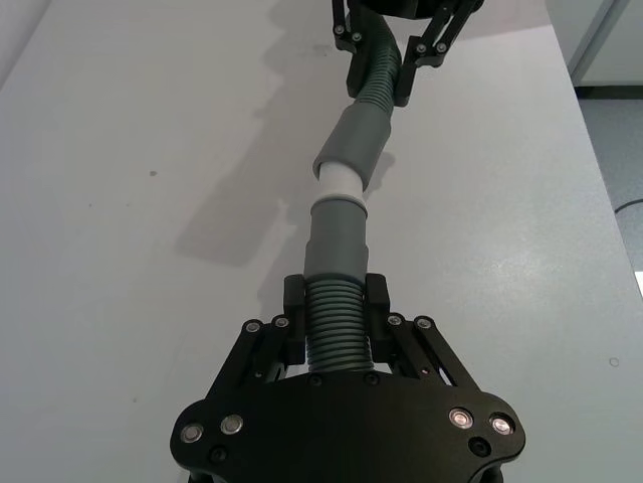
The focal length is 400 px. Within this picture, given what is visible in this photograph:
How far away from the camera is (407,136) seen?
0.304m

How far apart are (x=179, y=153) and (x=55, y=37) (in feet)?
0.689

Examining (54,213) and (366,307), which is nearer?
(366,307)

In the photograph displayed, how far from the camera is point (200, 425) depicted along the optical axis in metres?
0.099

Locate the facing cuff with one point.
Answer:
(355, 140)

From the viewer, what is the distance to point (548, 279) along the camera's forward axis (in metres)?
0.238

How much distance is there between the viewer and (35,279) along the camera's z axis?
0.742 ft

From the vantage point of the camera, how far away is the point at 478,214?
26.4 cm

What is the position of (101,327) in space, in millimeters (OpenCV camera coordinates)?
(-118, 46, 213)

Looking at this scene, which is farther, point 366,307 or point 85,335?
point 85,335

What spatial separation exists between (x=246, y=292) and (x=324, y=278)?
0.090 metres

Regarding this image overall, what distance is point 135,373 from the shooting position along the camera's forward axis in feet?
0.658

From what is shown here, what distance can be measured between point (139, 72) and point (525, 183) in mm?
332

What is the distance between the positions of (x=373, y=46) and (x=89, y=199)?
0.669 ft

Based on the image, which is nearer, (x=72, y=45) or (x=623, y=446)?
(x=623, y=446)

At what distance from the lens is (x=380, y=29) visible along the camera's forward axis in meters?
0.211

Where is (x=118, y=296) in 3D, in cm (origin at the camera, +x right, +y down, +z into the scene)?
(-11.5, 3.0, 22.4)

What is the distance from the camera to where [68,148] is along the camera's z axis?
288 millimetres
